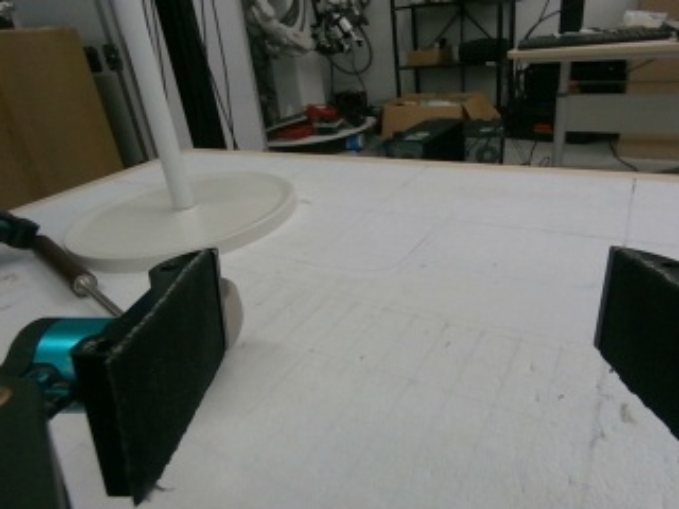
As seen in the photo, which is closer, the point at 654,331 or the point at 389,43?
the point at 654,331

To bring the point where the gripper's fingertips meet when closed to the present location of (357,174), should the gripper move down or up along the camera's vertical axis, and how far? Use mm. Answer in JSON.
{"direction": "up", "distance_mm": 94}

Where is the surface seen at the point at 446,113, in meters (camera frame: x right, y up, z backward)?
(0.639, 0.837, -2.700)

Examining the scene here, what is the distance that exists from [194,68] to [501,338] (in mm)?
1348

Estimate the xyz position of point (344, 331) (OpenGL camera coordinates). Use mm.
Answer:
(3, -43, -258)

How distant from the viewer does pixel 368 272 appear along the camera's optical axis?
31.4 cm

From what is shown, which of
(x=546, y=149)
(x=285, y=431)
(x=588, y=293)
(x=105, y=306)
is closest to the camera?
(x=285, y=431)

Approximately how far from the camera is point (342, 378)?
225mm

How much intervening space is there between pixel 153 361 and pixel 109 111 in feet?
8.170

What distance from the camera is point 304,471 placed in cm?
18.2

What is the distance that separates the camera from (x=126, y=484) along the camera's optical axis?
66 mm

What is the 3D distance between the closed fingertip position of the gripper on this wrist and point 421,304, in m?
0.166

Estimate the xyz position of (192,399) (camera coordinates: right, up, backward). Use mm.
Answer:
(-26, -26, -84)

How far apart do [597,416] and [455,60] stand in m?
3.337

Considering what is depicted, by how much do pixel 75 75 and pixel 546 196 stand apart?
81.65 inches

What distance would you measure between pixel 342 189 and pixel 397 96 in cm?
331.4

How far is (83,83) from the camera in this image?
193.7 centimetres

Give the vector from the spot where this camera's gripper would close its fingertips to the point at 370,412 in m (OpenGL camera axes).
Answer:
(-0.001, -0.064, -0.092)

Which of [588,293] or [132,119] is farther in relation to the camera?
[132,119]

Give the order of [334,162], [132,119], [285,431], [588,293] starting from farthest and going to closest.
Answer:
[132,119], [334,162], [588,293], [285,431]

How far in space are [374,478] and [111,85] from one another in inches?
95.21

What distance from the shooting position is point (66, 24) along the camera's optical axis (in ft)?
6.875

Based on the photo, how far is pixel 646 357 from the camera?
8.2cm

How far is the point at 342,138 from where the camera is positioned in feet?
10.648

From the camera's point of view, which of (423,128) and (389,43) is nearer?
(423,128)

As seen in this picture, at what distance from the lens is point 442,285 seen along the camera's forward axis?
0.288 meters

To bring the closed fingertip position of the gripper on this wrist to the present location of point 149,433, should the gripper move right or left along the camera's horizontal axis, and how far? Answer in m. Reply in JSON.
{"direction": "left", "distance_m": 0.043}
